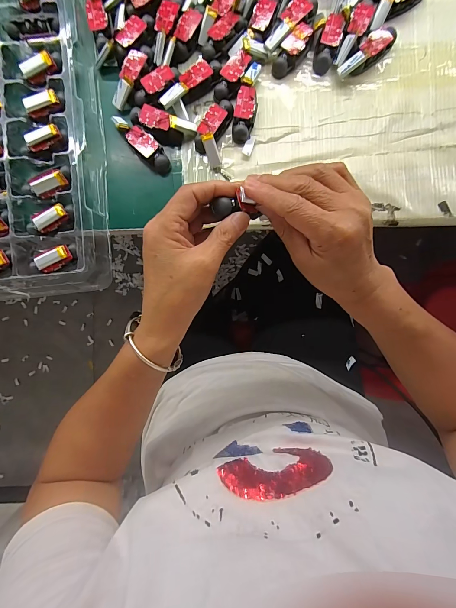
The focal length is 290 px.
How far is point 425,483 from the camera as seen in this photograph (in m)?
0.225

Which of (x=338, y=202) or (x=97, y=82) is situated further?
(x=97, y=82)

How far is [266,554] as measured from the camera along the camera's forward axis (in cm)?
19.2

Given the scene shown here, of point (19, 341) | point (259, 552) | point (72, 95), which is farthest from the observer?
point (19, 341)

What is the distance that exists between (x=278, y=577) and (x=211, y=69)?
46.2 cm

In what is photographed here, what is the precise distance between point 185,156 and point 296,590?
0.397 meters

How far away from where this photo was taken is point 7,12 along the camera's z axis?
323 mm

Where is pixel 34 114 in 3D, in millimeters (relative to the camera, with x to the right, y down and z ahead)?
(-217, -212, 317)

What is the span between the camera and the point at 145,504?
0.229m

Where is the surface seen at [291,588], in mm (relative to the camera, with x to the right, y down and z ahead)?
(39, 178, 180)

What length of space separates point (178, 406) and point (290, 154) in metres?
0.354

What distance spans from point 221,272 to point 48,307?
2.136 ft

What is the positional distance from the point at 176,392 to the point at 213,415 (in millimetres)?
89

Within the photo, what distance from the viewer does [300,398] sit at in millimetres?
358

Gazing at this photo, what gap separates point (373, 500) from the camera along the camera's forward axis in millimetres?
210

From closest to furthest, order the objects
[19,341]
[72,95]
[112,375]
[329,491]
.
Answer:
[329,491] < [112,375] < [72,95] < [19,341]

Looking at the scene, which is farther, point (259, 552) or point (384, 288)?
point (384, 288)

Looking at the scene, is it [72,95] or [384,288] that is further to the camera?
[72,95]

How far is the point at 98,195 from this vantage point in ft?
1.073

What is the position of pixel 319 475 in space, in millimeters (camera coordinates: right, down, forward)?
(72, 136, 227)

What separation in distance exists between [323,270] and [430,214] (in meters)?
0.192

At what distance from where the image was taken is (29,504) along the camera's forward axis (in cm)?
26.6

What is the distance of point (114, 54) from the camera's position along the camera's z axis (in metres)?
0.329
